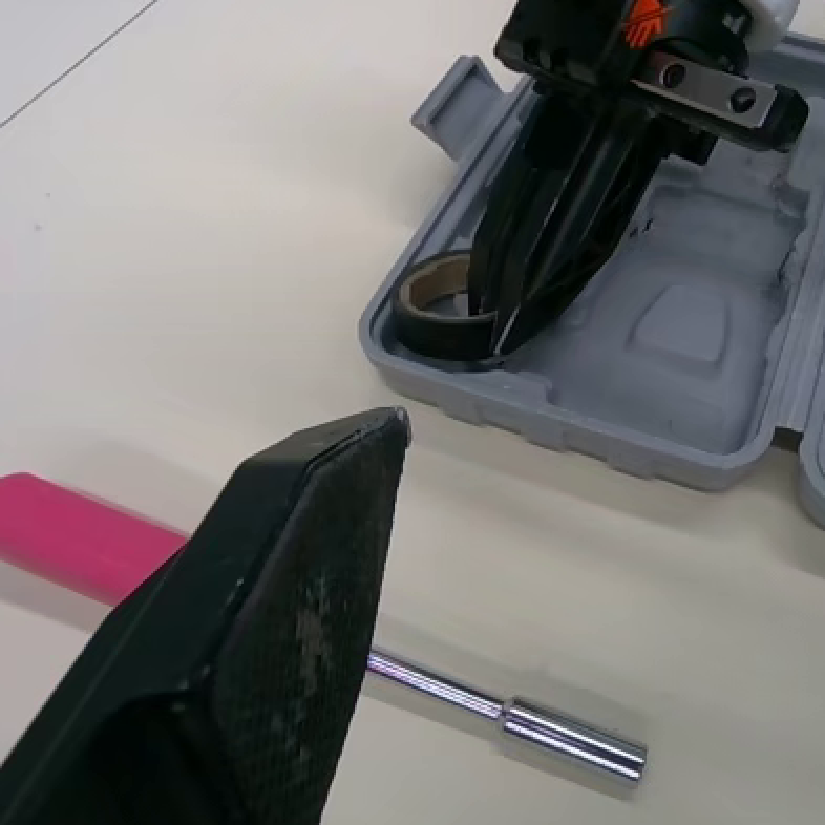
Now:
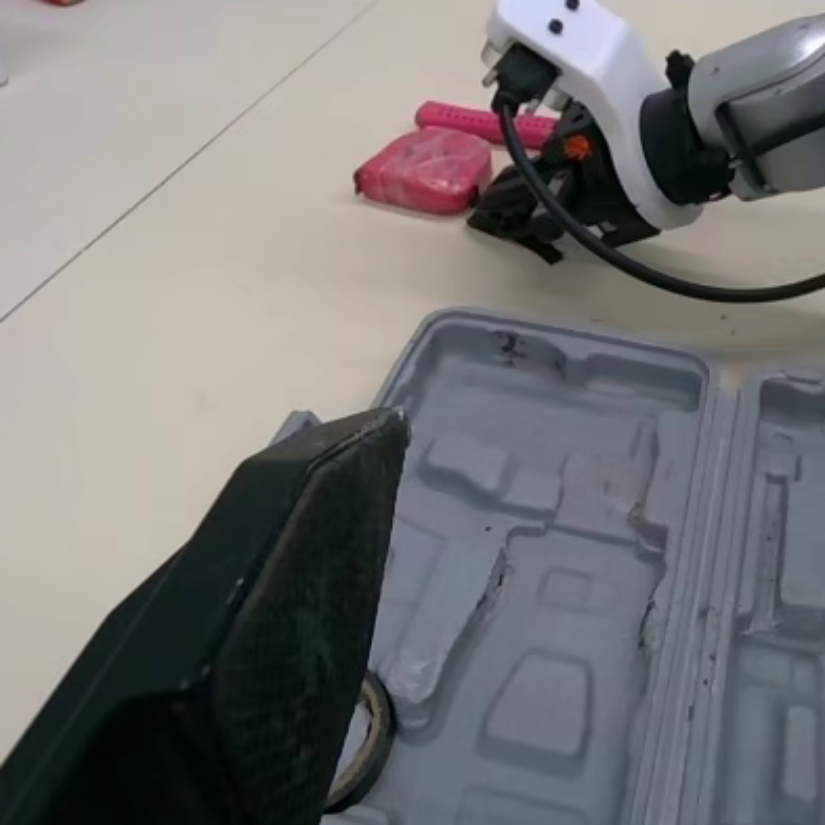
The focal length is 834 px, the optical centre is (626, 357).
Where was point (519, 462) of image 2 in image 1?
hidden
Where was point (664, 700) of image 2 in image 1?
[801, 320]
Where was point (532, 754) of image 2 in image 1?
[675, 358]
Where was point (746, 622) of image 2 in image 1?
out of view
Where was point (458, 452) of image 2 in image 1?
hidden
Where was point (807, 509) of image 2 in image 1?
out of view
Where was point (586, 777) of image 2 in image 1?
[723, 380]
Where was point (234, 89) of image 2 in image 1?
out of view
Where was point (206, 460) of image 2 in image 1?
[372, 115]
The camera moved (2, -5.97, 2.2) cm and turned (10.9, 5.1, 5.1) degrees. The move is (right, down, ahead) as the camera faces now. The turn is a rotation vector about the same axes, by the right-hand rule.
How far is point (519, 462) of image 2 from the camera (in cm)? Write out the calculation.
Same point in image 1: hidden, so can't triangulate
Depth ≈ 29.1 cm
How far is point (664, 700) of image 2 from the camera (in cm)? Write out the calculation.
Same point in image 1: (801, 320)
Lens distortion: small
Without the rotation = (801, 320) rotated by (-10.9, -5.1, -5.1) degrees = (729, 467)
Disparity in y = 467 − 700 = -233 px
Pixels from centre = 467 − 357 = 110 px
Depth = (focal length × move down − pixels from centre × move ahead) ÷ disparity = (834 × (-5.97) − 110 × 2.2) ÷ (-233) = (-4978.98 − 242) ÷ (-233) = -5220.98 ÷ (-233) = 22.4 cm
